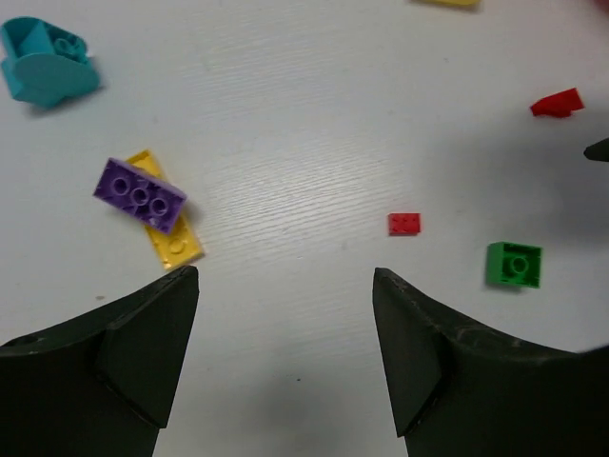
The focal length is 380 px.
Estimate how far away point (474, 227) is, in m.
0.307
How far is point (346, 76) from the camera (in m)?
0.323
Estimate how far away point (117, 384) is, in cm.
8.5
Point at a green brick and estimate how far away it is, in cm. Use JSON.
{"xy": [512, 264], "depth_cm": 28.3}
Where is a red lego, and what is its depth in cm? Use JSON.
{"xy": [402, 223], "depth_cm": 30.0}
